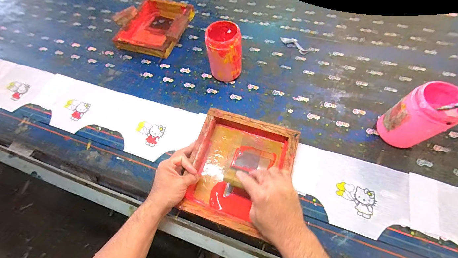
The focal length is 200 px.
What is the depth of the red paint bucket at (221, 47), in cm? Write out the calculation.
Endpoints: (223, 20), (225, 82)
Actual size: about 17.6 cm
Apparent size = sqrt((225 - 223)^2 + (82 - 20)^2) = 62 px
Distance from the camera = focal length * actual size / apparent size = 200 * 17.6 / 62 = 56.8 cm
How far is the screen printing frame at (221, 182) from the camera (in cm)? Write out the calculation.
Endpoints: (255, 119), (220, 224)
Actual size: about 26.6 cm
Apparent size = sqrt((255 - 220)^2 + (224 - 119)^2) = 111 px
Distance from the camera = focal length * actual size / apparent size = 200 * 26.6 / 111 = 47.9 cm
